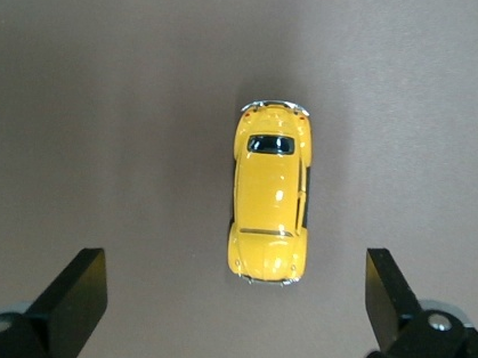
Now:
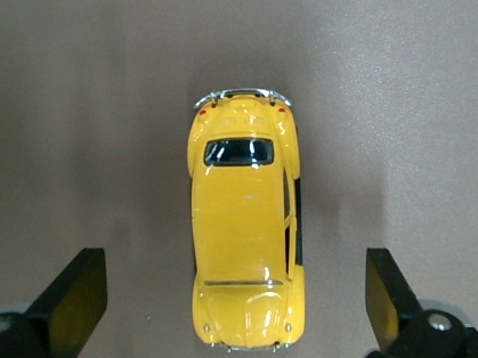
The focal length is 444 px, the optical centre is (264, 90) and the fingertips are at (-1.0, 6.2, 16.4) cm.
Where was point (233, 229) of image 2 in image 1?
[262, 197]
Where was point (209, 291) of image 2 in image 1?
[241, 236]
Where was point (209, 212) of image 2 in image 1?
[246, 185]
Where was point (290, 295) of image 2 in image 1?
[296, 246]
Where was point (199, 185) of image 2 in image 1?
[241, 165]
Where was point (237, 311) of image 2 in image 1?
[259, 253]
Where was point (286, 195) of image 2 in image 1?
[300, 177]
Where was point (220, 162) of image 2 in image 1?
[257, 150]
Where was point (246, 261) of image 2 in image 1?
[269, 218]
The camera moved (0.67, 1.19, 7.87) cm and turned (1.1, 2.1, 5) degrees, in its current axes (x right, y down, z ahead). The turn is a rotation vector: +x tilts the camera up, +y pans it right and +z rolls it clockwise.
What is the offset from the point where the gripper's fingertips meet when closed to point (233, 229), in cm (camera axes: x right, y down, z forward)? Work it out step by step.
Match in image 1: (262, 197)
Lens distortion: small
Without the rotation = (262, 197) rotated by (-1.1, -2.1, -5) degrees = (255, 207)
Disparity in x = 255 − 233 = 22 px
Pixels from centre = 255 − 264 = -9 px
Depth = (focal length × move right − pixels from centre × move ahead) ÷ disparity = (444 × 0.67 − (-9) × 7.87) ÷ 22 = (297.48 − (-70.83)) ÷ 22 = 368.31 ÷ 22 = 16.7 cm
Right of the camera = (x − centre x) × depth ÷ focal length = (233 − 264) × 16.7 ÷ 444 = -1.2 cm
Down from the camera = (y − centre y) × depth ÷ focal length = (229 − 90) × 16.7 ÷ 444 = 5.2 cm
Offset = (right, down, depth) − fingertips = (-1.2, 5.2, 16.7) − (-1.0, 6.2, 16.4) = (-0.2, -1.0, 0.3) cm
Would the fingertips close on that exact spot? yes
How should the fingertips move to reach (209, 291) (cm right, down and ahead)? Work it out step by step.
Match in image 1: (241, 236)
Lens distortion: small
Without the rotation = (241, 236) rotated by (-1.1, -2.1, -5) degrees = (238, 248)
Disparity in y = 248 − 291 = -43 px
Pixels from centre = 248 − 90 = 158 px
Depth = (focal length × move down − pixels from centre × move ahead) ÷ disparity = (444 × 1.19 − 158 × 7.87) ÷ (-43) = (528.36 − 1243.46) ÷ (-43) = -715.1 ÷ (-43) = 16.6 cm
Right of the camera = (x − centre x) × depth ÷ focal length = (209 − 264) × 16.6 ÷ 444 = -2.1 cm
Down from the camera = (y − centre y) × depth ÷ focal length = (291 − 90) × 16.6 ÷ 444 = 7.5 cm
Offset = (right, down, depth) − fingertips = (-2.1, 7.5, 16.6) − (-1.0, 6.2, 16.4) = (-1.1, 1.3, 0.2) cm
Would the fingertips close on that exact spot? maybe
